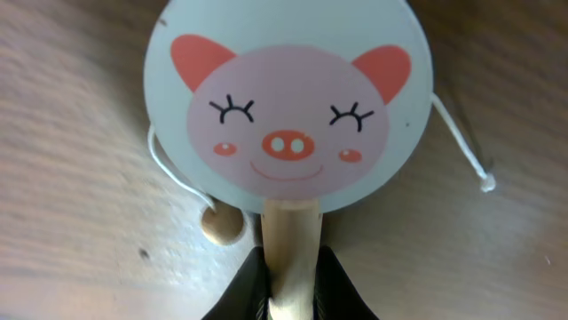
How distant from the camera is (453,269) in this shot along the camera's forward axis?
10.8 centimetres

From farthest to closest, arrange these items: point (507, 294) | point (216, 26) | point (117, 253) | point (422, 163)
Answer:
point (507, 294), point (117, 253), point (422, 163), point (216, 26)

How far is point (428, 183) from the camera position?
78mm

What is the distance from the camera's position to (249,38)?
4.3 cm

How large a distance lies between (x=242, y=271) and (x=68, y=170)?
0.05 metres

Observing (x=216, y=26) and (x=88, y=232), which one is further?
(x=88, y=232)

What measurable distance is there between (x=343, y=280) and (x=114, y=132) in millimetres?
63

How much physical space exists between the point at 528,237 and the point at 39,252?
16.5 centimetres

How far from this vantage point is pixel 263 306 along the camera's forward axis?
3.37 inches

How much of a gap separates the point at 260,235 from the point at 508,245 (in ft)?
0.28

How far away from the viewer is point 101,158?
0.07 metres

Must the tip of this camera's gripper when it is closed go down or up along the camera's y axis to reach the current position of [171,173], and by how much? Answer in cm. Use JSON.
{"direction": "up", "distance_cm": 3.0}

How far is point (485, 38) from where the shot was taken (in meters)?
0.05

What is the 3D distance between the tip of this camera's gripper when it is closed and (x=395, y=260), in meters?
0.04

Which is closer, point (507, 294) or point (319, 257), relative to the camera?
point (319, 257)

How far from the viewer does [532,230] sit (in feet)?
0.30

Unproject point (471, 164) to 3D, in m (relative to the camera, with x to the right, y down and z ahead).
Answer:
(0.047, 0.001, 0.073)

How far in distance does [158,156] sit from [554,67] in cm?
8.7

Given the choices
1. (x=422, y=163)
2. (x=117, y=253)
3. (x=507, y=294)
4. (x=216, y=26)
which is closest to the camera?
(x=216, y=26)

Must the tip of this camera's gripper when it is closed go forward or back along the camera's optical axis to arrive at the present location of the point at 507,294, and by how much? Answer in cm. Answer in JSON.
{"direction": "forward", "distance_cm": 2.8}

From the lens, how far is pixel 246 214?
0.273ft

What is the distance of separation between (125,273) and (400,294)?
11.1 centimetres

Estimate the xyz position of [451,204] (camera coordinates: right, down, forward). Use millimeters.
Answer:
(48, 13, 83)

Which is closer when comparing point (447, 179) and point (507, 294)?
point (447, 179)

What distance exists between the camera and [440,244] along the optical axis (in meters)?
0.10

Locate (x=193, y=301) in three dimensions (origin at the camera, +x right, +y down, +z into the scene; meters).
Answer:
(-0.041, 0.061, 0.124)

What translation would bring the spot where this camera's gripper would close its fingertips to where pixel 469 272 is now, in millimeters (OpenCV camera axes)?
(71, 9, 15)
